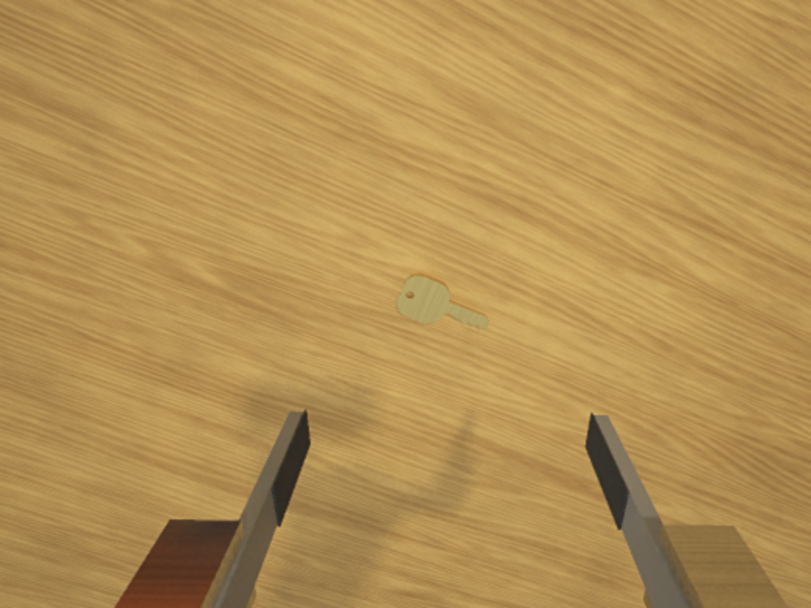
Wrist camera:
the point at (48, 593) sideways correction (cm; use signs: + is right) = -29
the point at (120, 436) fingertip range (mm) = 245
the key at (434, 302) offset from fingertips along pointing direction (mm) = 108
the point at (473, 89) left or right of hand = right
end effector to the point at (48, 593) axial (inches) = 5
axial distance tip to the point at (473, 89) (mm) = 107
